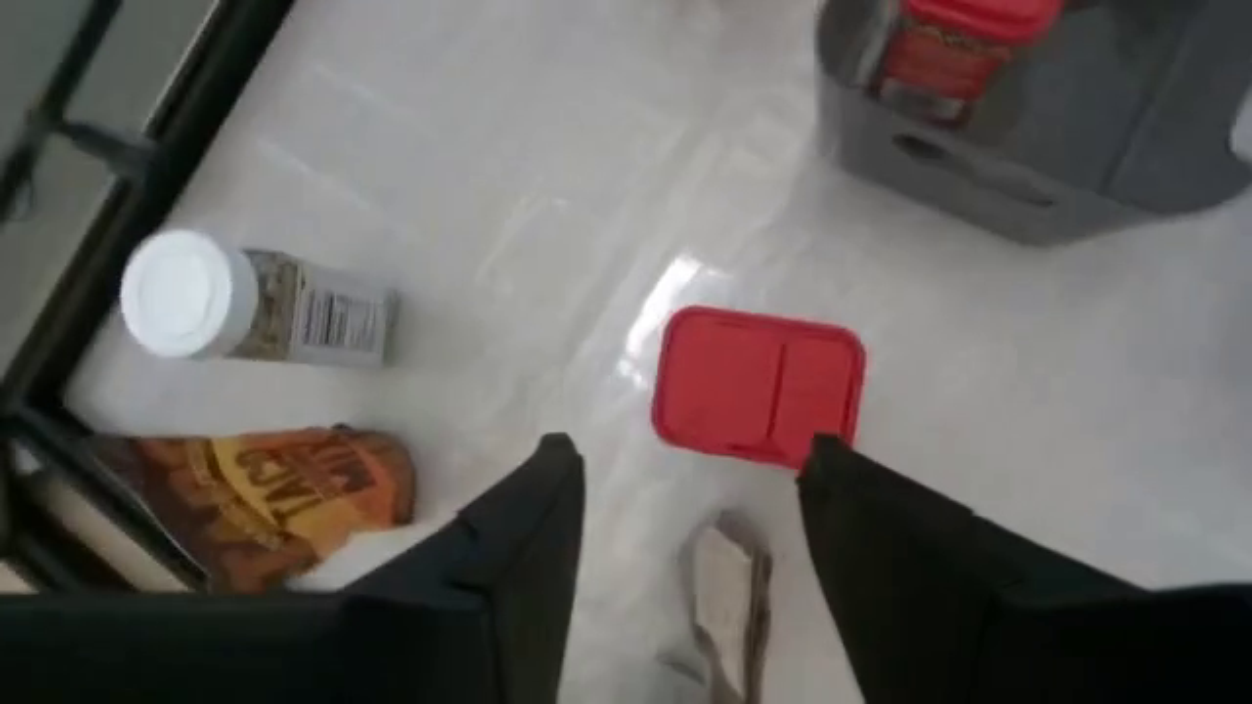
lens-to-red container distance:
7.9in.
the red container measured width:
2.5in.
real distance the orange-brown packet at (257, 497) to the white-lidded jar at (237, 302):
3.0in.
